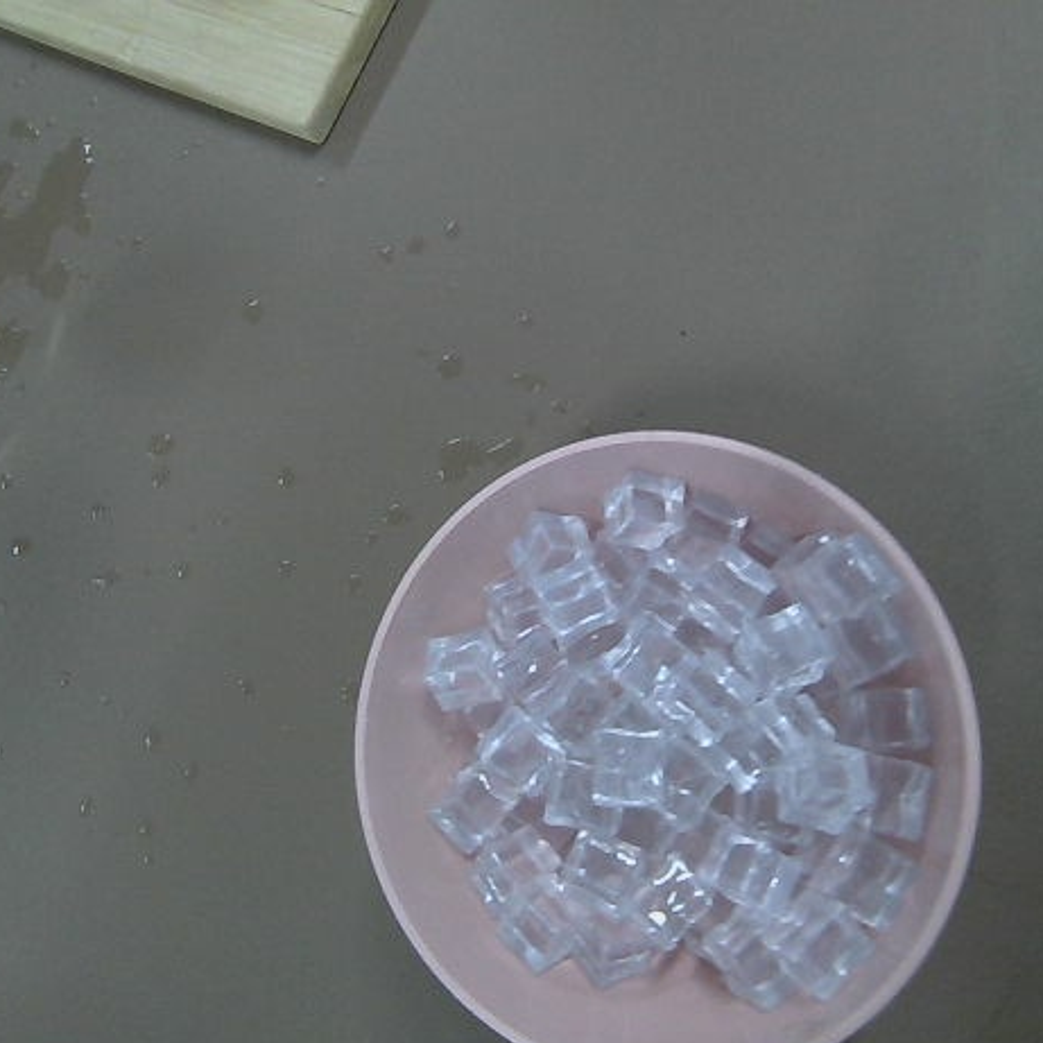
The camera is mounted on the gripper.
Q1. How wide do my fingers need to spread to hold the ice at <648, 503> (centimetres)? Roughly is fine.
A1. Just about 3 centimetres.

